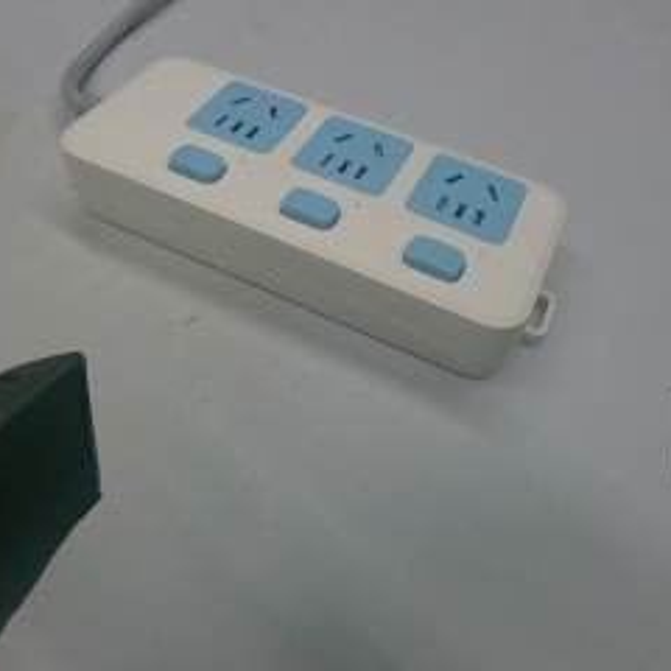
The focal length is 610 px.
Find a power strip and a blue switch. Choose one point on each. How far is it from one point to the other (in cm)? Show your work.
Power strip: at (387, 230), depth ~ 19.0 cm
Blue switch: at (197, 163), depth ~ 19.9 cm
Offset in the image plane ~ 6.6 cm
Depth offset = 19.9 - 19.0 = 0.9 cm
Distance = sqrt(offset in the image plane**2 + depth offset**2) = sqrt(6.6**2 + 0.9**2) = 6.7 cm
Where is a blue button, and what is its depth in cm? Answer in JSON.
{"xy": [431, 258], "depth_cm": 18.1}
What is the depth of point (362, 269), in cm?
18.0
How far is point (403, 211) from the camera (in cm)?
19.7
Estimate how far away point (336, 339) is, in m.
0.200
